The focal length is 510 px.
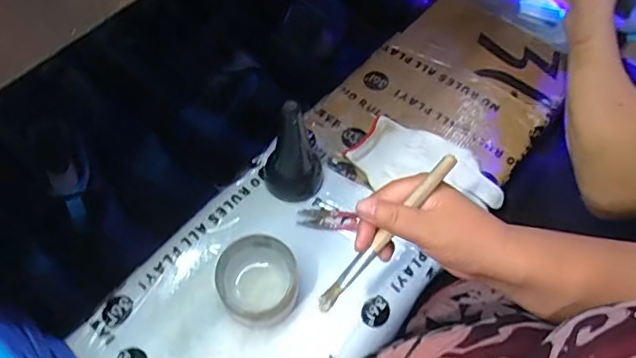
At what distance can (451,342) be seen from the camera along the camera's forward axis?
1.293ft

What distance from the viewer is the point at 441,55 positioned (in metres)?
0.75

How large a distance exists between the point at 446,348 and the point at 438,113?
0.38 m

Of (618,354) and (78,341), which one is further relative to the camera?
(78,341)

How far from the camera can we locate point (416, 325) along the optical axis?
0.61 metres

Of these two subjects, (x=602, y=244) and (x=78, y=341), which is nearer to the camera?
(x=602, y=244)

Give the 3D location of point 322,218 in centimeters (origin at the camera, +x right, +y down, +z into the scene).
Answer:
(0.5, 4.6, 60.0)

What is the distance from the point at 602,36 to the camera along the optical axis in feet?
1.89

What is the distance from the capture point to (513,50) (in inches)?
30.00

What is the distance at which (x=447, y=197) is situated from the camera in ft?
1.27

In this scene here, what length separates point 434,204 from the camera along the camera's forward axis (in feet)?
1.26

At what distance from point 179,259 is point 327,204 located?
0.18 metres

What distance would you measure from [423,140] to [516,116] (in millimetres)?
146

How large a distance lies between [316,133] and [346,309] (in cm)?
23.6

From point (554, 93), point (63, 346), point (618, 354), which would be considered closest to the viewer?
point (618, 354)

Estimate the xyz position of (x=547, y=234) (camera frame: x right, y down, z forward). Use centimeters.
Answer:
(18.0, 4.3, 40.0)

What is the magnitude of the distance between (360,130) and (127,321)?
1.181 feet

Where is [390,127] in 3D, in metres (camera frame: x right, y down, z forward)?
(0.095, -0.067, 0.661)

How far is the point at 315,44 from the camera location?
0.75 metres

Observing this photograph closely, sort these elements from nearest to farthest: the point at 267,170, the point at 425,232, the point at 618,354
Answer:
1. the point at 618,354
2. the point at 425,232
3. the point at 267,170

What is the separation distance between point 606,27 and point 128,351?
0.63 m

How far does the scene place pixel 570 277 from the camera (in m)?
0.38

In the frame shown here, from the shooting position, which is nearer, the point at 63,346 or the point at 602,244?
the point at 602,244
